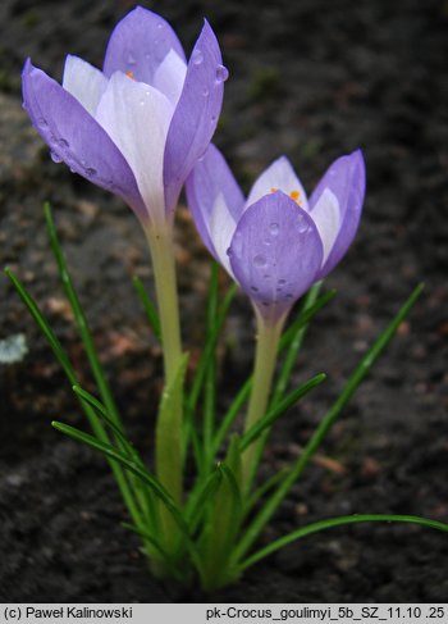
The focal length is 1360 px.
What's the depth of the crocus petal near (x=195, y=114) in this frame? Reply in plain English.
The depth is 26.9 cm.
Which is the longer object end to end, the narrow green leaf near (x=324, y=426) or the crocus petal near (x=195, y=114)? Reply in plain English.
Probably the narrow green leaf.
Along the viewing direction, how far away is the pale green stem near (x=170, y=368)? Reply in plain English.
Maybe 30.4 cm.
